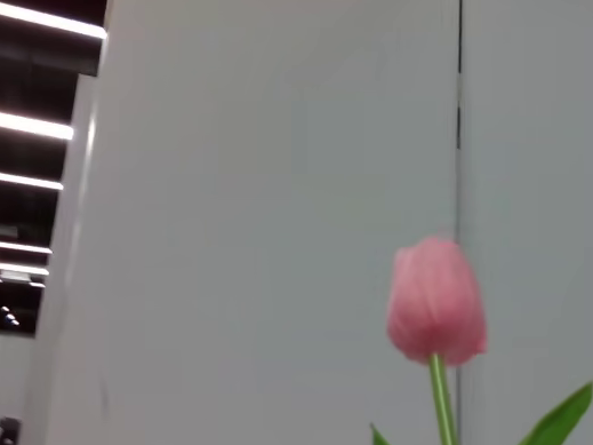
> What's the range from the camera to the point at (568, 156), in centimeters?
It's roughly 80.5 centimeters from the lens.
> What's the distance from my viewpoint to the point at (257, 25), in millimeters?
Somewhere near 736 millimeters.
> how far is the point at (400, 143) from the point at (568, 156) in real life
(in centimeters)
I get 19.7 centimeters.
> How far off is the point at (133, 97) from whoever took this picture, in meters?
The point at (133, 97) sits about 0.670 meters away.
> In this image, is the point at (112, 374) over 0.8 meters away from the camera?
no
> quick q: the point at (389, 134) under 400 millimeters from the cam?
no
